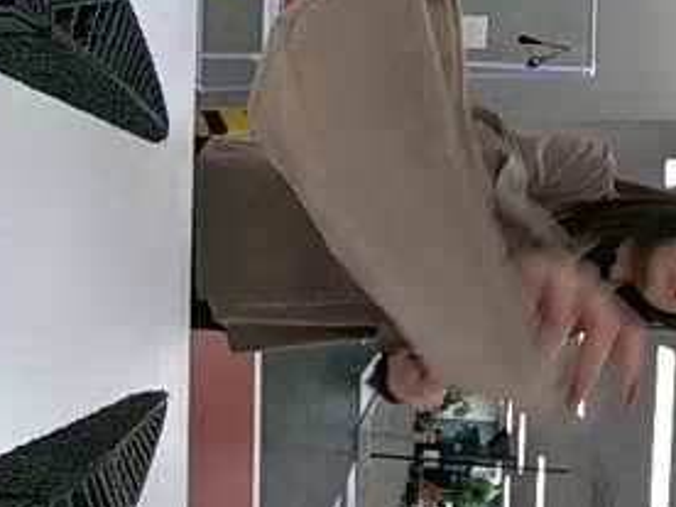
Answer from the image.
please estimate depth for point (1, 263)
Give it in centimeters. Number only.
39
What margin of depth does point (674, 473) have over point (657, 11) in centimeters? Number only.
156
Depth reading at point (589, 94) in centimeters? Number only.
190
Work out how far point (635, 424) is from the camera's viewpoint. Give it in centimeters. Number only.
421
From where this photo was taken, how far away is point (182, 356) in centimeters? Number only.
64
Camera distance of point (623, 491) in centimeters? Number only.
443
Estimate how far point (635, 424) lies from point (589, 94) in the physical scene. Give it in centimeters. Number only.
343
